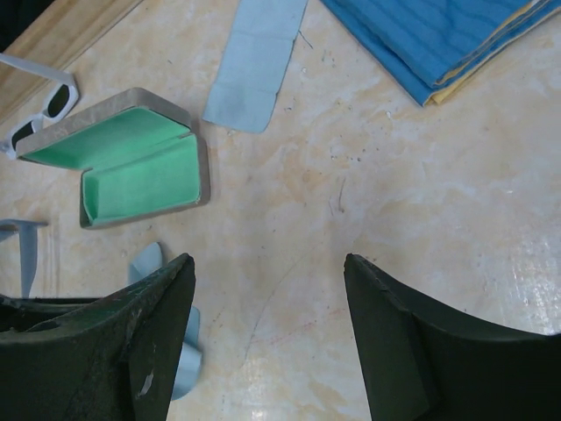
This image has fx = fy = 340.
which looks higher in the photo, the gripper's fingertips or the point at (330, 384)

the gripper's fingertips

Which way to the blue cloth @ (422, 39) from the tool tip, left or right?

right

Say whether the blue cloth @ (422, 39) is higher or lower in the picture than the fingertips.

higher

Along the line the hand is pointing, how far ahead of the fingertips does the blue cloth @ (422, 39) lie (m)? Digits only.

0.152

